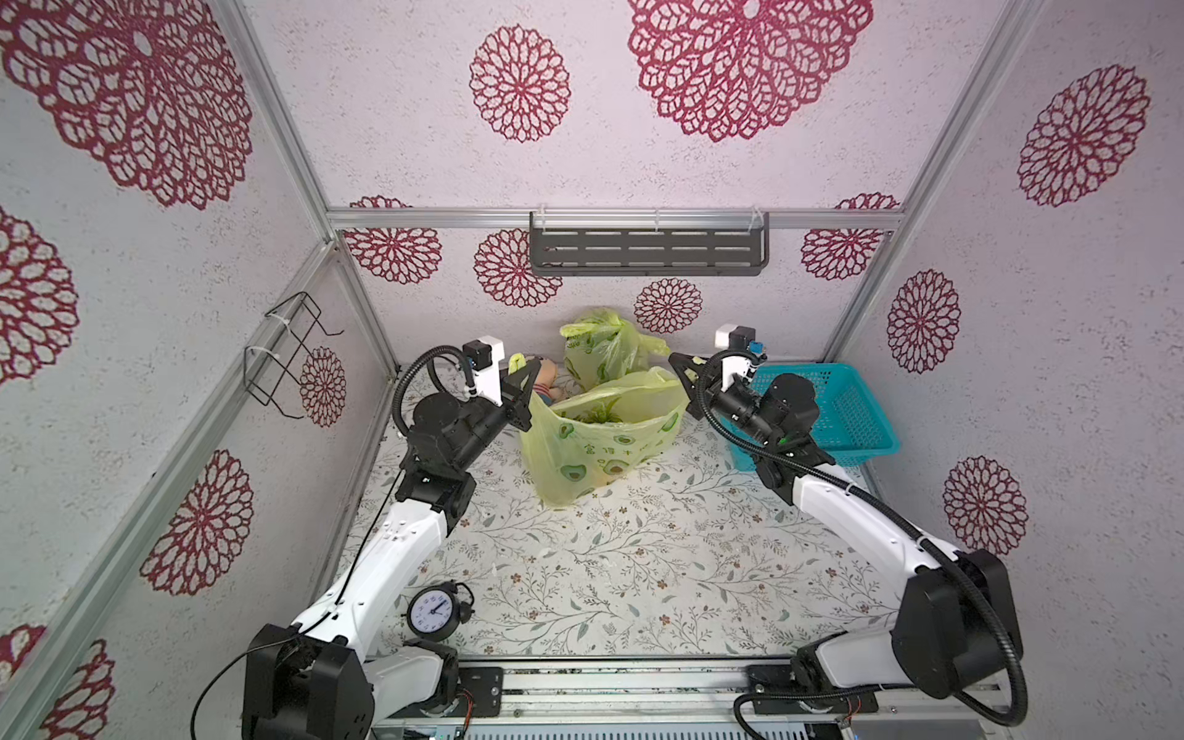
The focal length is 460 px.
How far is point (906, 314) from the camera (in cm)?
98.6
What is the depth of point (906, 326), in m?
0.985
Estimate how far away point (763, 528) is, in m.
0.945
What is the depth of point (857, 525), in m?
0.519
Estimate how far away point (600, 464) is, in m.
0.915
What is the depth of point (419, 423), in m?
0.549
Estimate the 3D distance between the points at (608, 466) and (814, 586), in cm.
45.0
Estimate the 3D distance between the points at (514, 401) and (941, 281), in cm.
85.5
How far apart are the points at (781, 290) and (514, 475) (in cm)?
77.6
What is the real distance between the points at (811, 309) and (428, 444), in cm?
100.9
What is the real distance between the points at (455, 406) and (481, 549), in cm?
45.9
